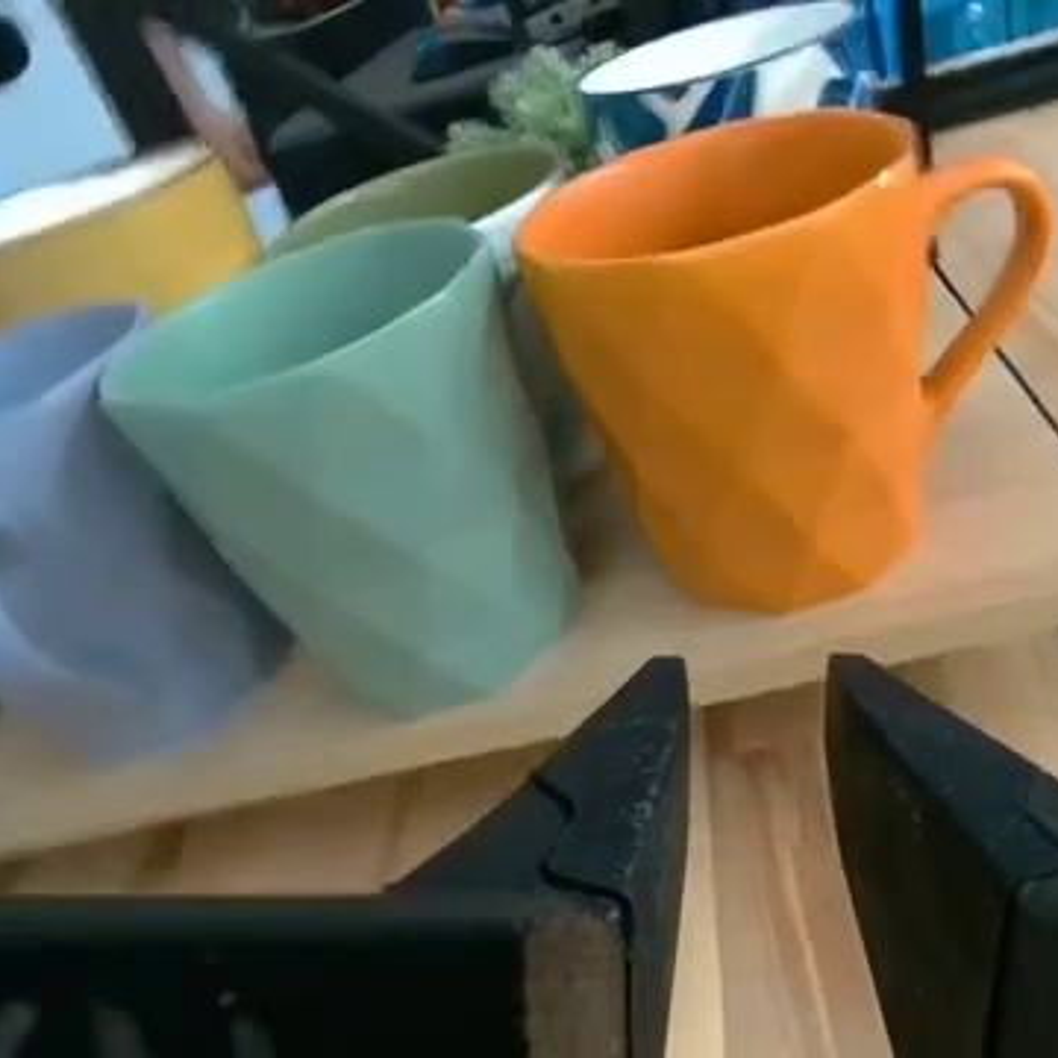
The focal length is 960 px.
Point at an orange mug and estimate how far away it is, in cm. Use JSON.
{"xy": [765, 339], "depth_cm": 18.4}
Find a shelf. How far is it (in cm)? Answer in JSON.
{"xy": [977, 545], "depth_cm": 23.7}
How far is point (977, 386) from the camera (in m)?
0.294
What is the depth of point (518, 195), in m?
0.311
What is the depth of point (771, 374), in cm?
18.9
